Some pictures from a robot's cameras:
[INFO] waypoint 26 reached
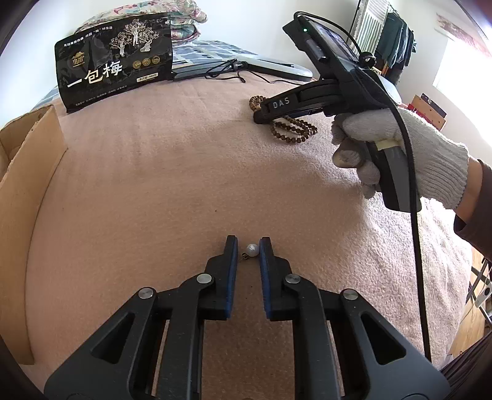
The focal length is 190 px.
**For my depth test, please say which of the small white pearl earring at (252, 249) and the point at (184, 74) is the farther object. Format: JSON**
{"result": "point at (184, 74)"}

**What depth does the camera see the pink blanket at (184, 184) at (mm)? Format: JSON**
{"result_mm": 148}

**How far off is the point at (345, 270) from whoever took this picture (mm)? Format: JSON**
{"result_mm": 122}

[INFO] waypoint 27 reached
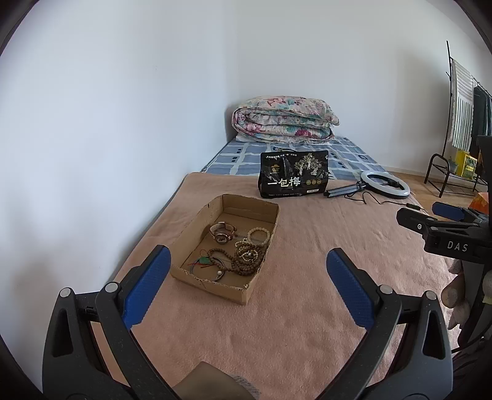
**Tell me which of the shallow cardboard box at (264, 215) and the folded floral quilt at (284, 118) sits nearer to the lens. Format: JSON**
{"result": "shallow cardboard box"}

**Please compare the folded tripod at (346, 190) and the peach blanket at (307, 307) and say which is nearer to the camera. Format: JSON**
{"result": "peach blanket"}

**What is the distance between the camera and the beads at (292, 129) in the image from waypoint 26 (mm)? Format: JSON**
{"result_mm": 227}

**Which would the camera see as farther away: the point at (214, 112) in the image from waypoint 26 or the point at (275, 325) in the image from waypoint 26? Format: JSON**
{"result": "point at (214, 112) in the image from waypoint 26"}

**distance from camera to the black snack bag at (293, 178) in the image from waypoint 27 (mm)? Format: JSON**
{"result_mm": 598}

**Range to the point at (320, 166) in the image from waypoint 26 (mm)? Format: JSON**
{"result_mm": 195}

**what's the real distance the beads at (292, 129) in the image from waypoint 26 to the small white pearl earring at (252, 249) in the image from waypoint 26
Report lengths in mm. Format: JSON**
{"result_mm": 170}

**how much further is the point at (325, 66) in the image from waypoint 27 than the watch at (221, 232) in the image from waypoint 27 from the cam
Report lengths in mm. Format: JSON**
{"result_mm": 852}

